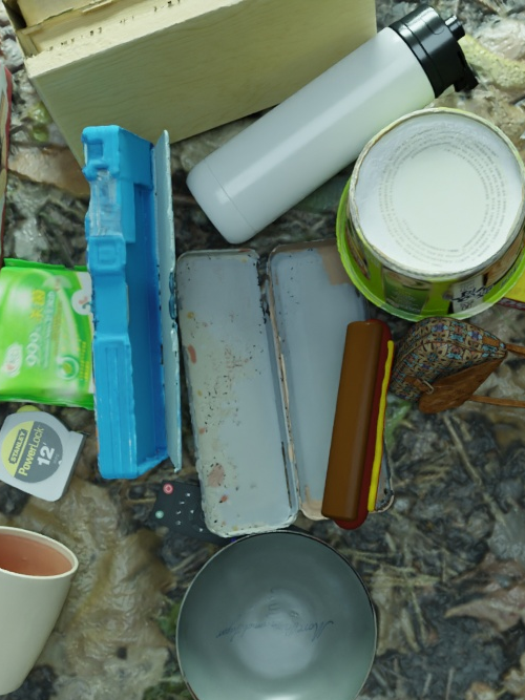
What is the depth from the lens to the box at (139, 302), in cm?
70.2
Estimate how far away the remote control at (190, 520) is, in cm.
75.1
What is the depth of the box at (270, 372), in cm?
73.5
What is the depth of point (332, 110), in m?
0.703
